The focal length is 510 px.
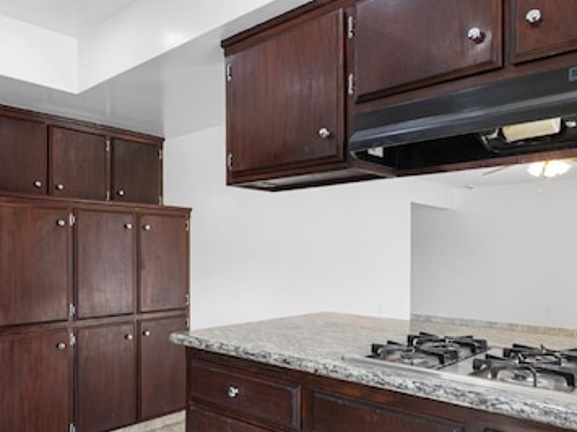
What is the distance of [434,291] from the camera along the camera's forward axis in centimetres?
967

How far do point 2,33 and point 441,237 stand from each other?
8289 mm

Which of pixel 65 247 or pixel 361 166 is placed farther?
pixel 65 247

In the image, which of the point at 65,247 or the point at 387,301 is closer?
the point at 65,247

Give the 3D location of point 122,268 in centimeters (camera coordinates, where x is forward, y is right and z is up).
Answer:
(352, -119, -38)

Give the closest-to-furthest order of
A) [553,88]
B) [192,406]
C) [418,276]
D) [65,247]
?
[553,88], [192,406], [65,247], [418,276]

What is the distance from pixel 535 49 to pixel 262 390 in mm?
1421

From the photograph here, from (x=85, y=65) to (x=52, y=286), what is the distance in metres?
1.38

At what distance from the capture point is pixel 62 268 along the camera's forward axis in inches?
125

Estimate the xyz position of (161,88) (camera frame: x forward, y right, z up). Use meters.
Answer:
(3.08, -0.77, 0.76)

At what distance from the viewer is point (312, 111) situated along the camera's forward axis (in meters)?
2.18

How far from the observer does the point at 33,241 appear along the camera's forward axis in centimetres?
302

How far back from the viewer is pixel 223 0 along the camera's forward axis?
2.29 m

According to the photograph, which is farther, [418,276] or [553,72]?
[418,276]

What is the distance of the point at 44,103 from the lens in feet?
10.8

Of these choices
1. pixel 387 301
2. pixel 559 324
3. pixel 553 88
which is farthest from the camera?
pixel 559 324

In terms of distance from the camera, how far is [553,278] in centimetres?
839

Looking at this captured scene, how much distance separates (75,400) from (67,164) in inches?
66.7

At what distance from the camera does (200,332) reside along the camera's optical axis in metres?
2.19

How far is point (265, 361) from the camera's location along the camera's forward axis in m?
1.81

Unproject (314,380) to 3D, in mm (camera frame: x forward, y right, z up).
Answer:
(1702, 83, -557)

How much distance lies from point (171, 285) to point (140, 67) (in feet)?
5.78

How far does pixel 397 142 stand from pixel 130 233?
7.65 feet
